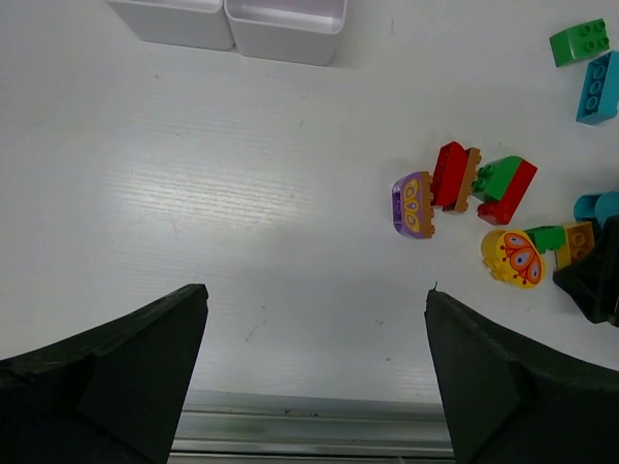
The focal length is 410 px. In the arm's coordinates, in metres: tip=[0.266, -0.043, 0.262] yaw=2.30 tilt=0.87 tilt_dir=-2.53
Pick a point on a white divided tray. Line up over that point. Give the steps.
White divided tray: pixel (299, 31)
Going straight down, the gripper lands at: (289, 263)
Offset right in the image ~ 0.005 m
Offset up in the image ~ 0.191 m
Image right, in the arm's axes = (cos(yaw), sin(yaw)) = (cos(2.30), sin(2.30)) = (-0.666, 0.746)
Image up, in the arm's axes = (-sin(yaw), cos(yaw)) = (-0.746, -0.666)
Move = offset right * image right + offset up * image up = 0.005 * (-0.666, 0.746) + 0.191 * (-0.746, -0.666) = (-0.146, -0.123) m
Target = tip + move = (0.266, -0.043) + (-0.146, -0.123) = (0.120, -0.166) m
Length of the move = sqrt((-0.146)**2 + (-0.123)**2) = 0.191 m
Lined up to begin with (within 0.02 m)? 0.191 >= 0.02, so no
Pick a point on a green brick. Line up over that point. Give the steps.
Green brick: pixel (581, 41)
Going straight down, the gripper lands at: (289, 263)
Offset right in the image ~ 0.290 m
Offset up in the image ~ 0.225 m
Image right, in the arm's axes = (cos(yaw), sin(yaw)) = (cos(2.30), sin(2.30)) = (-0.666, 0.746)
Image up, in the arm's axes = (-sin(yaw), cos(yaw)) = (-0.746, -0.666)
Move = offset right * image right + offset up * image up = 0.290 * (-0.666, 0.746) + 0.225 * (-0.746, -0.666) = (-0.361, 0.066) m
Target = tip + move = (0.266, -0.043) + (-0.361, 0.066) = (-0.095, 0.023) m
Length of the move = sqrt((-0.361)**2 + 0.066**2) = 0.367 m
Lined up to begin with (within 0.02 m)? 0.367 >= 0.02, so no
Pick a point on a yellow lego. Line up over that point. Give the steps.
Yellow lego: pixel (512, 258)
Going straight down, the gripper lands at: (289, 263)
Offset right in the image ~ 0.216 m
Offset up in the image ~ 0.006 m
Image right, in the arm's axes = (cos(yaw), sin(yaw)) = (cos(2.30), sin(2.30)) = (-0.666, 0.746)
Image up, in the arm's axes = (-sin(yaw), cos(yaw)) = (-0.746, -0.666)
Move = offset right * image right + offset up * image up = 0.216 * (-0.666, 0.746) + 0.006 * (-0.746, -0.666) = (-0.148, 0.157) m
Target = tip + move = (0.266, -0.043) + (-0.148, 0.157) = (0.118, 0.114) m
Length of the move = sqrt((-0.148)**2 + 0.157**2) = 0.216 m
Lined up to begin with (within 0.02 m)? 0.216 >= 0.02, so no
